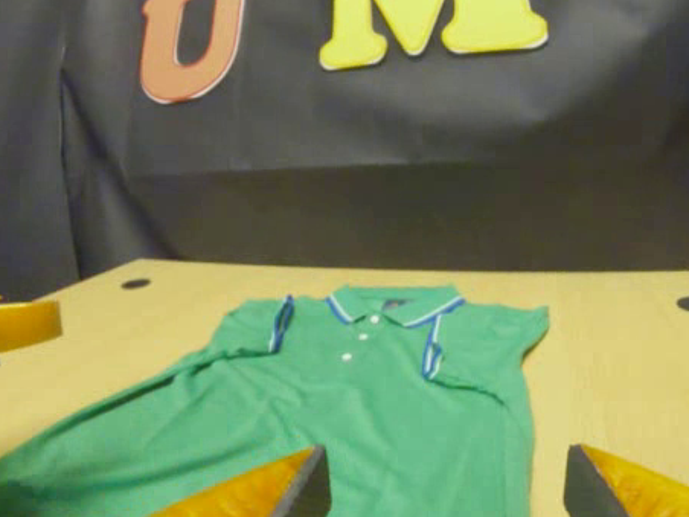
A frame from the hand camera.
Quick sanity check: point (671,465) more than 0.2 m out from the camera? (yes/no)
Yes.

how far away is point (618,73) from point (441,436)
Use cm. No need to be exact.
Approximately 52 cm.

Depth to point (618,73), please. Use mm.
Approximately 498 mm.

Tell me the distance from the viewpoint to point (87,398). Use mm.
Approximately 429 mm.

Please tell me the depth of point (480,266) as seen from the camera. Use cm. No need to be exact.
Approximately 70 cm.

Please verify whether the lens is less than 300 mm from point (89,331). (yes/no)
No.

